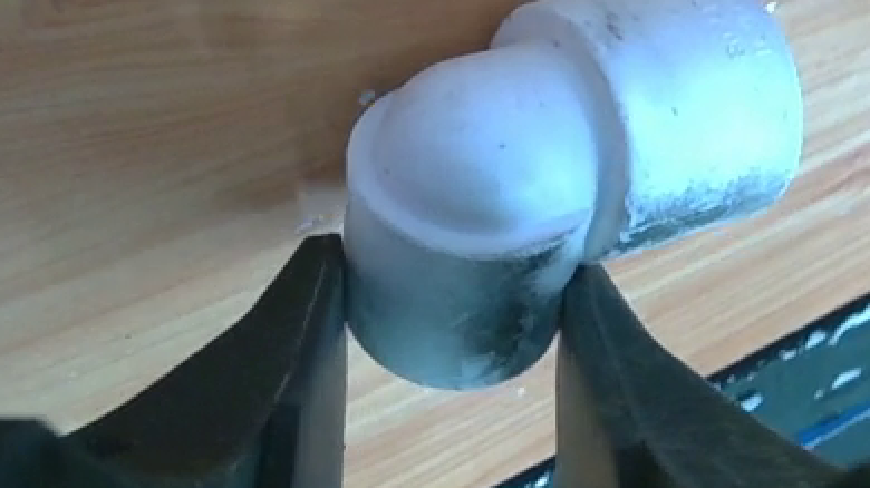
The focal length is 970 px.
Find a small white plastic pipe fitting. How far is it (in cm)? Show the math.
Pixel: (574, 143)
Edges: (481, 52), (617, 255)
Size in pixels = √((617 - 481)² + (255 - 52)²) = 244 px
True size ≈ 3.2 cm
Distance = focal length · true size / size in pixels = 970 · 3.2 / 244 = 12.7 cm
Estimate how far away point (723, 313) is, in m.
0.242
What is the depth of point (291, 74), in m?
0.135
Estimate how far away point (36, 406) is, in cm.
15.3
